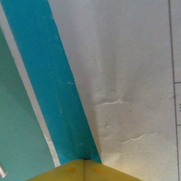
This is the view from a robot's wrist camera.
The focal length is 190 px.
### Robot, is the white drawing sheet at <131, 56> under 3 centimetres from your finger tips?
Nope.

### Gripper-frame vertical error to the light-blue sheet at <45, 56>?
6 centimetres up.

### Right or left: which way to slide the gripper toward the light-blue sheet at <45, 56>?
Left.

